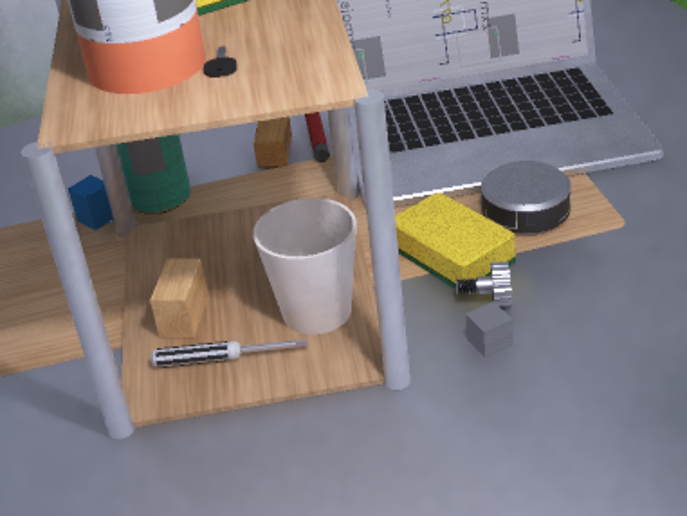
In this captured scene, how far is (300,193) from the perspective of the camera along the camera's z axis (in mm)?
1152

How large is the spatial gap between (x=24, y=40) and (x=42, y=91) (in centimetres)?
7.2

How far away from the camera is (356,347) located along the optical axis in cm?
94.7

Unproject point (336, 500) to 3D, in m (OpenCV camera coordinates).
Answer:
(-0.005, 0.176, 0.824)

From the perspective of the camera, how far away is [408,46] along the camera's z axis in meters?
1.26

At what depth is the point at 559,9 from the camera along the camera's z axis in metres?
1.27

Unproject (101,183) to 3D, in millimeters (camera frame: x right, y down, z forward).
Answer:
(-242, -75, 1128)

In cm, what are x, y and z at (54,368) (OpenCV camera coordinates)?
(-24.8, 9.5, 97.4)

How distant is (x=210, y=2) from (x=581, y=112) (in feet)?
1.57

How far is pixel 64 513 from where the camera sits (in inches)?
33.16

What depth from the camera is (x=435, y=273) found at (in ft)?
3.33

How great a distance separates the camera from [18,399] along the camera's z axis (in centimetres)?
94.7

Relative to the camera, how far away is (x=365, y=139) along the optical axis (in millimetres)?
769

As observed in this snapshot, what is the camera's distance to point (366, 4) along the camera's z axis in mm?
1241
